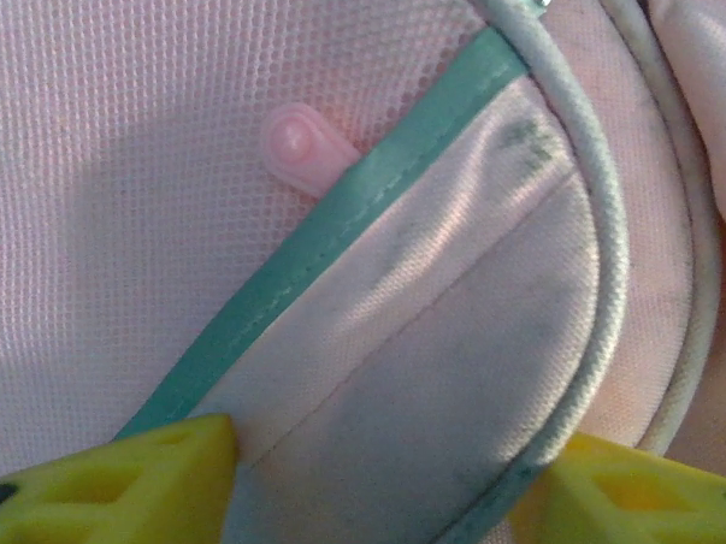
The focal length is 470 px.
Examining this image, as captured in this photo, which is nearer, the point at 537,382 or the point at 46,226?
the point at 537,382

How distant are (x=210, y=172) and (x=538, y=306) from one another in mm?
62

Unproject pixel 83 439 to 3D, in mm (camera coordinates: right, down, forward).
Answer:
(-63, 38, 104)

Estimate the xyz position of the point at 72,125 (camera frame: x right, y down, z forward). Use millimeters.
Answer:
(-55, -28, 88)

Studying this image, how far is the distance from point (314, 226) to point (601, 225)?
4.4 cm

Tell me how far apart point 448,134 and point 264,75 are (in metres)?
0.03

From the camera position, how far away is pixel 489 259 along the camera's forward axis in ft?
0.24

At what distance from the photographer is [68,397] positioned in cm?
10.3

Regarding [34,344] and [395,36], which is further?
[34,344]

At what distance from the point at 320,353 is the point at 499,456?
0.03 meters

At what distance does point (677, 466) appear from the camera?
0.230 feet

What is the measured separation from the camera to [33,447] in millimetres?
104

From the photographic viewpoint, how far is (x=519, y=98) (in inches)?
2.73

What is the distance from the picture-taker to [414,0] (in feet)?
0.24

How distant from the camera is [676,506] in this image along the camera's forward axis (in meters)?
0.06

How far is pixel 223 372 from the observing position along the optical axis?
8.9 centimetres

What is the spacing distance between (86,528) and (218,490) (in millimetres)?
32

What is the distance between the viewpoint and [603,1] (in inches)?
3.57

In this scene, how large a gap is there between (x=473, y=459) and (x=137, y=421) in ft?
0.22

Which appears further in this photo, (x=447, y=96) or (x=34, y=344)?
(x=34, y=344)

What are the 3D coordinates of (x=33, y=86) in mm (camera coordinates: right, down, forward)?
(-60, -34, 84)
